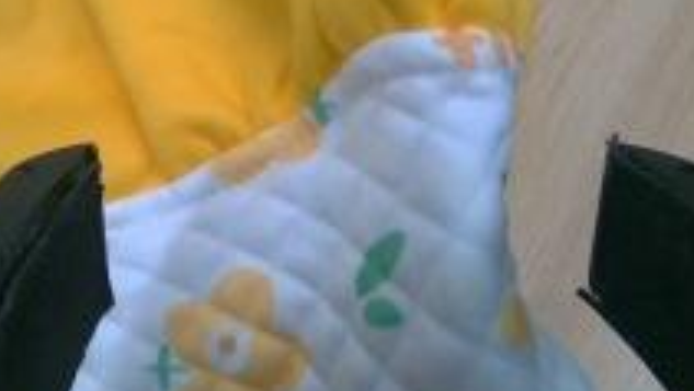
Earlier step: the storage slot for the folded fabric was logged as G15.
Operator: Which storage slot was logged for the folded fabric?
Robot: slot G15
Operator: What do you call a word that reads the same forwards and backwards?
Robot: It is called a palindrome.
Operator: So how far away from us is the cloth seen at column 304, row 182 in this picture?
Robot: 128mm.
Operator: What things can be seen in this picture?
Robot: printed white fabric, yellow fabric, wood-look surface, black gripper jaws
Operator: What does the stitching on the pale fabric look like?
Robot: quilted diamond shapes
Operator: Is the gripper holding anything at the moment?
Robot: No, its jaws are open and nothing is gripped between them.
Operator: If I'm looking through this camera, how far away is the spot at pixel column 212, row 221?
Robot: 136mm.
